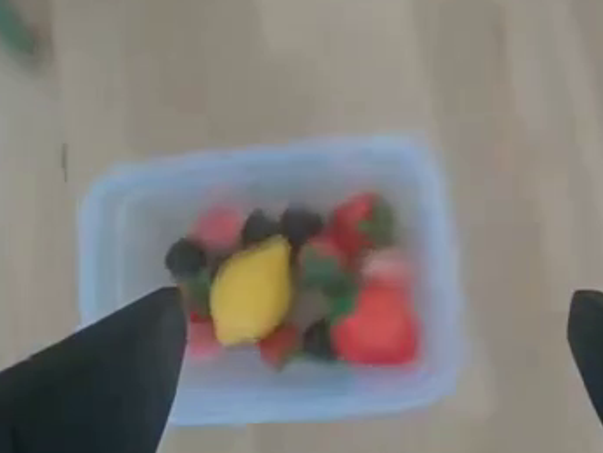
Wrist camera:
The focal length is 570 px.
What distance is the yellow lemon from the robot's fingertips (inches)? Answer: 8
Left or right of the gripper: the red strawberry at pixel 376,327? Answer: right
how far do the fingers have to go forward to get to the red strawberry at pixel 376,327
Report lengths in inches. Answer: 6
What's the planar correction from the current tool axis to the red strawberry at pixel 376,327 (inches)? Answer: right 1 / down 4
